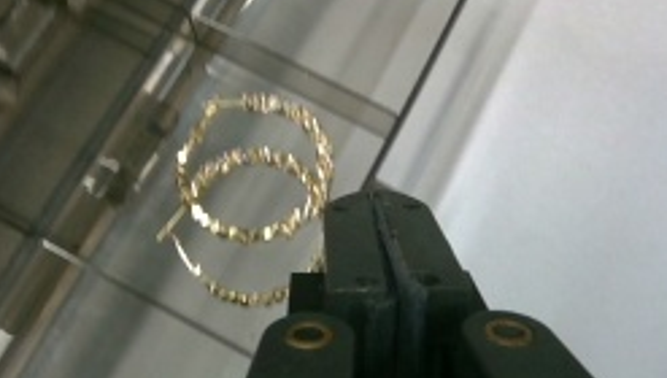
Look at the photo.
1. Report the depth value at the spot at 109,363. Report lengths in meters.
~0.182 meters
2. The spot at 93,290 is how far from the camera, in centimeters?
~18.9 centimeters
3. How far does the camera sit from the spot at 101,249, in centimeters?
~19.3 centimeters
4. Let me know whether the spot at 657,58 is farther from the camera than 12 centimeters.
Yes
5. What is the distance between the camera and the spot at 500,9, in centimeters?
~21.6 centimeters
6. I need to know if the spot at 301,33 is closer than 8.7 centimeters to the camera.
No
